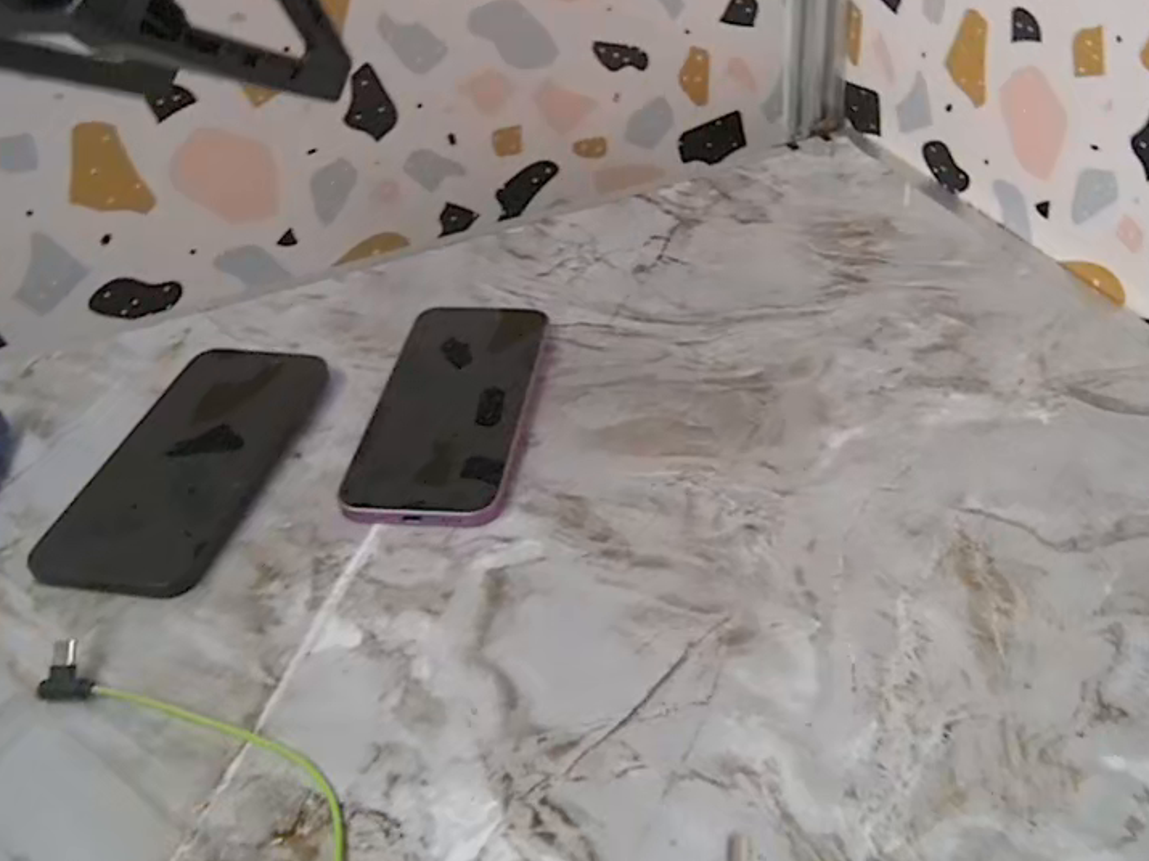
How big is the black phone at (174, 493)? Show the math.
Actual size: about 14.2 cm
Edge pixels: (95, 588), (290, 355)
Size in the image = sqrt((290 - 95)^2 + (588 - 355)^2) = 304 px
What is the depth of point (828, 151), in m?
0.75
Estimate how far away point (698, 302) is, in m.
0.60
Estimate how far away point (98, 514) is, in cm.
45.7
